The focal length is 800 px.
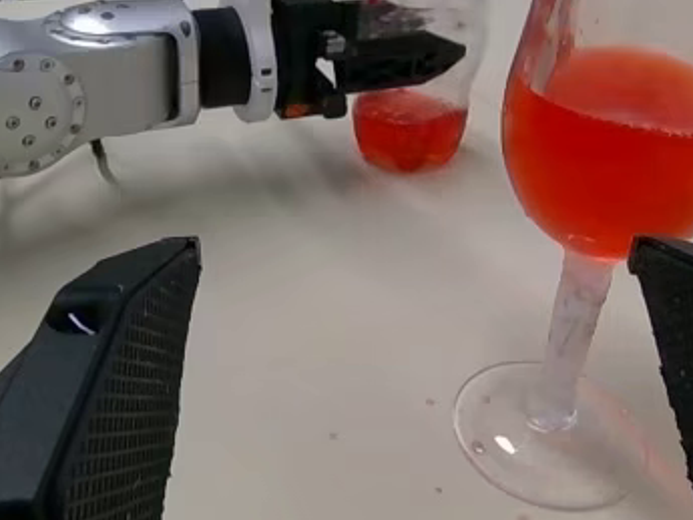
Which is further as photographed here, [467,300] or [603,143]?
[467,300]

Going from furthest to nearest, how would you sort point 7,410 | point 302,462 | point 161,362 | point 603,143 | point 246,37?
point 246,37
point 302,462
point 603,143
point 161,362
point 7,410

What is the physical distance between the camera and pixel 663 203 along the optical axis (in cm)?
19.7

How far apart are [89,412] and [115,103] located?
0.31 m

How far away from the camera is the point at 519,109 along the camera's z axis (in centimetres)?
20.9

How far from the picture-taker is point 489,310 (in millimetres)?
343

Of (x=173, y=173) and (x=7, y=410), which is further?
(x=173, y=173)

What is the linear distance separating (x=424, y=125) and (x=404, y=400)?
6.87 inches

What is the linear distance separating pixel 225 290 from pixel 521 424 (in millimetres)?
132

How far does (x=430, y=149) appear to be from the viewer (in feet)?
1.41

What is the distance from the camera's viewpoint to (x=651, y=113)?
184 millimetres

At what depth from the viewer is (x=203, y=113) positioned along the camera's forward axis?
479 mm

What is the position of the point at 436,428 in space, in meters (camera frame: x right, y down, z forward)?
(0.032, 0.060, 0.287)

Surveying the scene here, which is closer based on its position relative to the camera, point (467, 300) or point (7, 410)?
point (7, 410)

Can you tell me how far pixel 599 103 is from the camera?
0.617ft

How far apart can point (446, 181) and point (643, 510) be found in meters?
0.21

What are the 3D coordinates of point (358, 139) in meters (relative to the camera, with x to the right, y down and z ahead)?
(0.007, -0.068, 0.442)

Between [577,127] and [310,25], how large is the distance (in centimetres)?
21.2

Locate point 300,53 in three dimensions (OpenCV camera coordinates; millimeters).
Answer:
(-23, -101, 379)

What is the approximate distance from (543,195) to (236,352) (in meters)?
0.15

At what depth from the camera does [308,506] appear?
0.26m

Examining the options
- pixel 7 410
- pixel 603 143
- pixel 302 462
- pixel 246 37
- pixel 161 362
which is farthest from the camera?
pixel 246 37

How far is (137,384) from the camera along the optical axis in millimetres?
79
